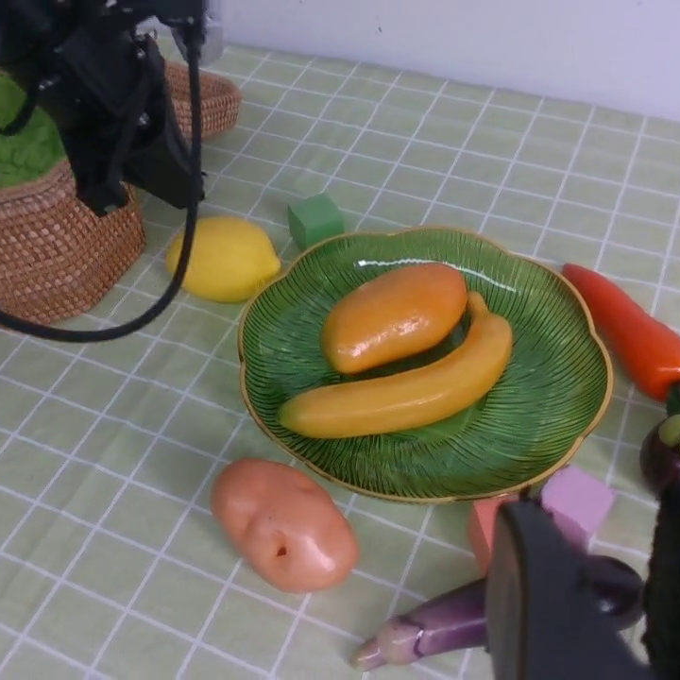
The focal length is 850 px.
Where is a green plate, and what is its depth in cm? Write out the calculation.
Position in the image: (487, 451)
Edge pixels: (240, 380), (606, 350)
Size in the image = √((606 - 240)² + (380 - 350)²) = 367 px
Actual size ≈ 24.8 cm
Distance from the camera = focal length × actual size / size in the image = 850 × 24.8 / 367 = 57.4 cm
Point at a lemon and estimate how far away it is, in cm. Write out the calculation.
Position in the image: (235, 263)
Edge pixels: (225, 302), (244, 220)
Size in the image = √((244 - 225)² + (302 - 220)²) = 84 px
Actual size ≈ 6.5 cm
Distance from the camera = focal length × actual size / size in the image = 850 × 6.5 / 84 = 65.8 cm
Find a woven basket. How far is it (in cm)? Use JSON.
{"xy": [39, 256], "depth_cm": 61.4}
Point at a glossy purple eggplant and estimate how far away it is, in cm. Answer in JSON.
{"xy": [441, 626], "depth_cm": 46.8}
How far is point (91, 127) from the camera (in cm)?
46.0
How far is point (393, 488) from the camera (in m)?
0.549
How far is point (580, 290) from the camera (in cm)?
64.1
